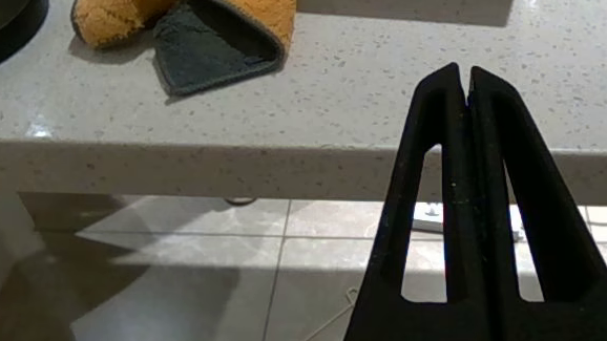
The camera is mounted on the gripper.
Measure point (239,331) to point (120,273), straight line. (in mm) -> Approximately 282 millimeters.
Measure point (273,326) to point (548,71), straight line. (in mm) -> Approximately 1019 millimeters.
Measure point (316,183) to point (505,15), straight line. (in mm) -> Approximately 162 millimeters.
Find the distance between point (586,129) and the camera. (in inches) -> Estimated at 12.8 inches.
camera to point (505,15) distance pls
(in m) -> Depth: 0.399 meters.
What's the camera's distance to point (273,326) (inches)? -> 51.2 inches.
